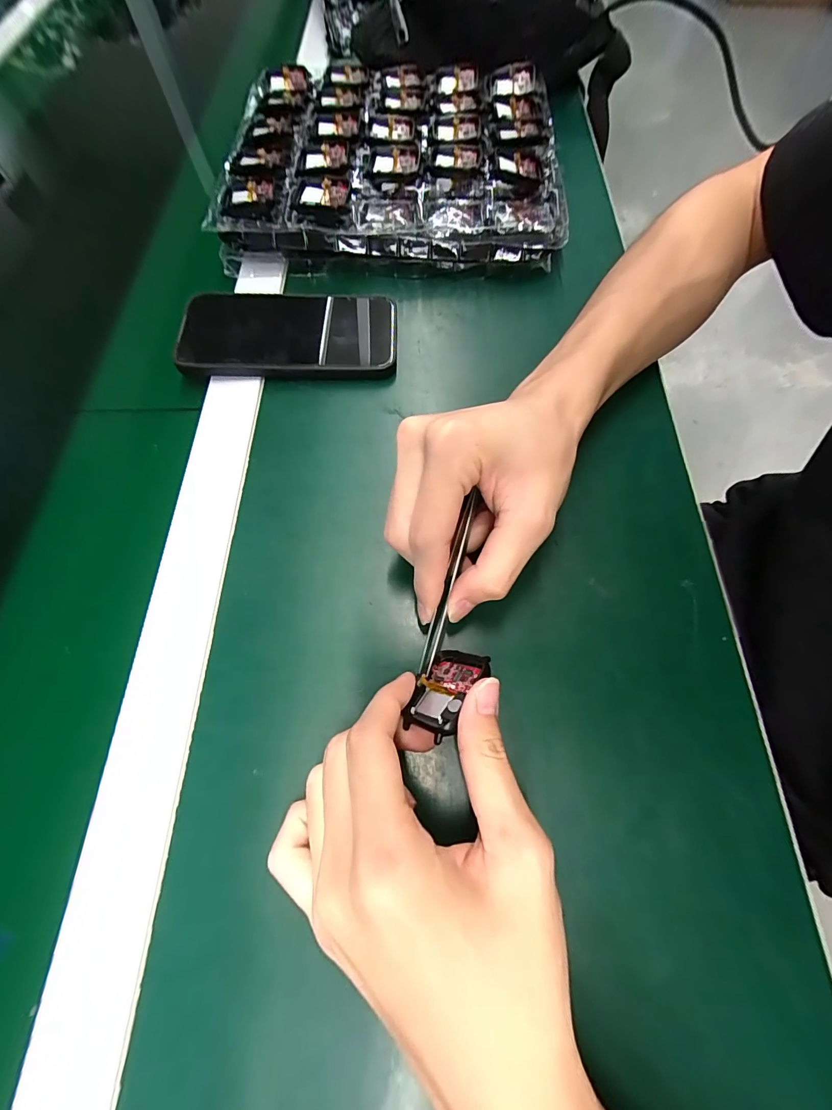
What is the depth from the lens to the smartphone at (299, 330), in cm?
31.1
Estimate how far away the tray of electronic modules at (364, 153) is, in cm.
37.5
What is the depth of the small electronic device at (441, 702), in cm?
20.3
